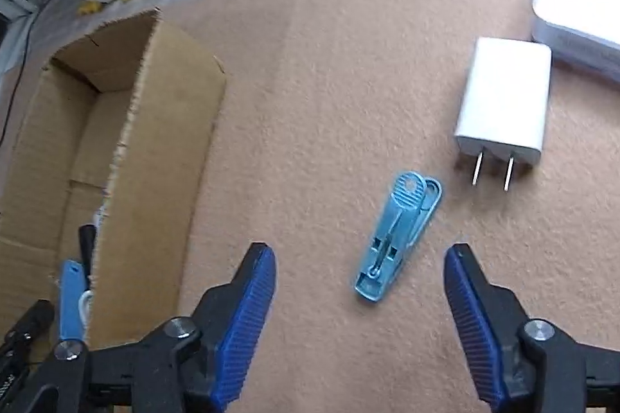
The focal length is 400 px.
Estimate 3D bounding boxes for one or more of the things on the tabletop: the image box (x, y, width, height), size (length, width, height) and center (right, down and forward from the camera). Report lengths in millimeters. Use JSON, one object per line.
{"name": "blue plastic clothespin", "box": [355, 171, 88, 131], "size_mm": [57, 15, 28], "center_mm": [34, 13, 153]}

